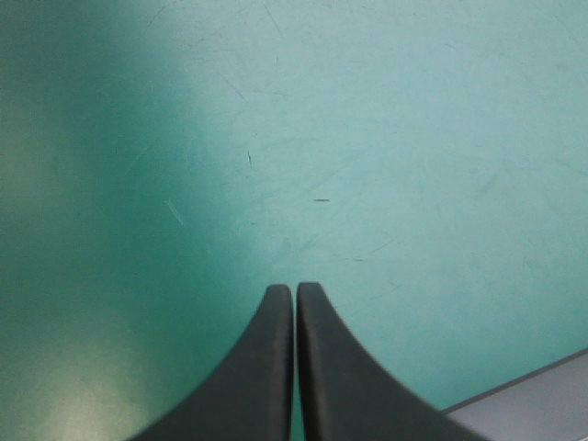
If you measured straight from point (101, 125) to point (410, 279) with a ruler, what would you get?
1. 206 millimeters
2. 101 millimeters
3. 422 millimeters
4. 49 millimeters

1.

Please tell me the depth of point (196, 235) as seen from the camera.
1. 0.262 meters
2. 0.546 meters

1.

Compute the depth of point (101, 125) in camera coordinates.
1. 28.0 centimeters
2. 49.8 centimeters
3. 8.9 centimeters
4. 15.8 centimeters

1.

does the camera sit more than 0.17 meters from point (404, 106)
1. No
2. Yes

2.

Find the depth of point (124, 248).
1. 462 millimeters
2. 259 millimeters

2.

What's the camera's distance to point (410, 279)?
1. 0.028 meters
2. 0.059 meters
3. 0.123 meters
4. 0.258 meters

4.

